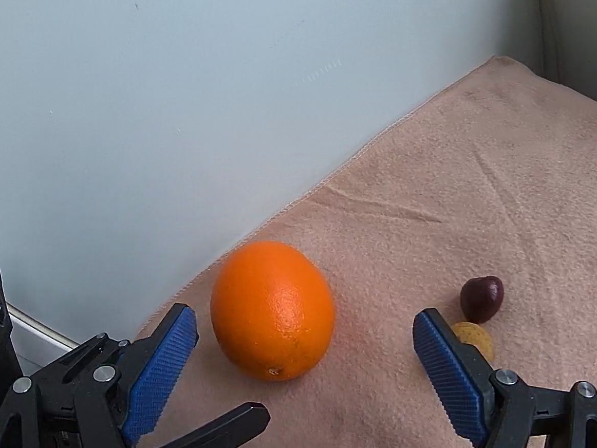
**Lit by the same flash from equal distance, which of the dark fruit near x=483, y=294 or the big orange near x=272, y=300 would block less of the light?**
the dark fruit

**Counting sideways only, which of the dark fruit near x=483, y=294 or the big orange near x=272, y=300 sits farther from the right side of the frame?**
the big orange

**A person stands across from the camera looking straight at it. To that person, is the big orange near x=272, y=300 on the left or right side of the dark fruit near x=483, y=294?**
right

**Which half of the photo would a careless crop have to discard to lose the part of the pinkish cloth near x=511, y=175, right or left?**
right

